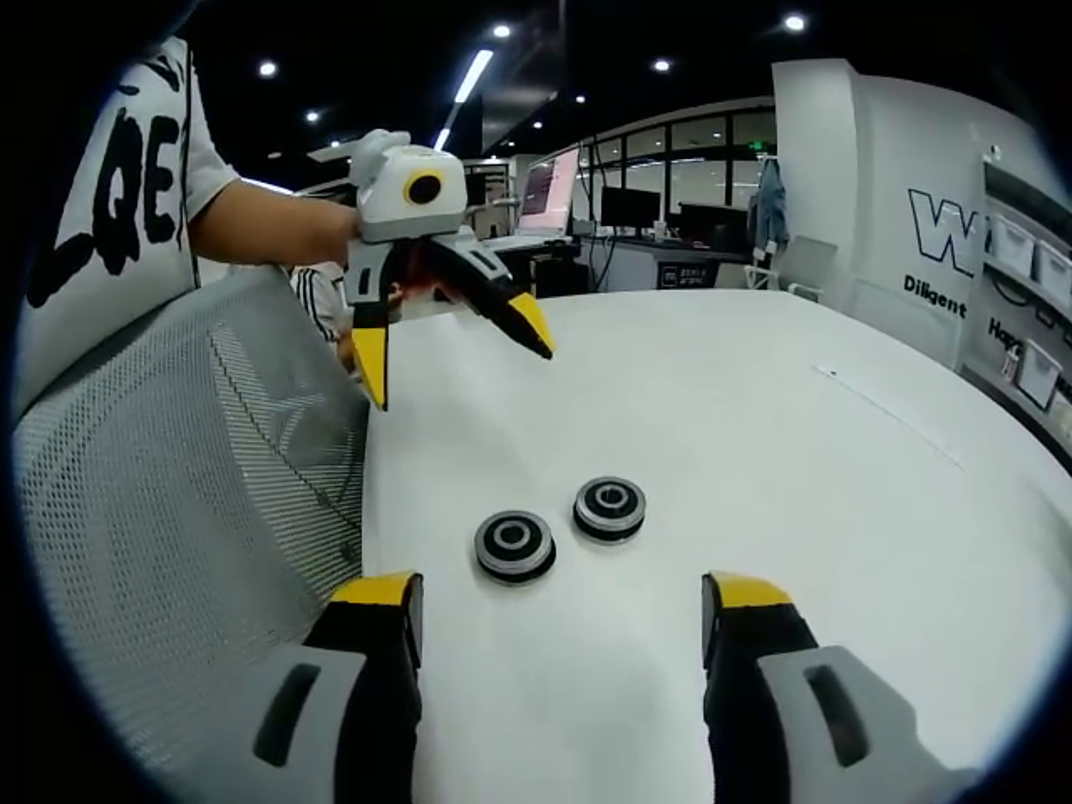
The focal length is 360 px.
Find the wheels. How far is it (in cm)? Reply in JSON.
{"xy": [515, 546], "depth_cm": 17.5}
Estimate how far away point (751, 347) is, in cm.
48.1
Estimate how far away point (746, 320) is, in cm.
61.0
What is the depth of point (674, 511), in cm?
21.7
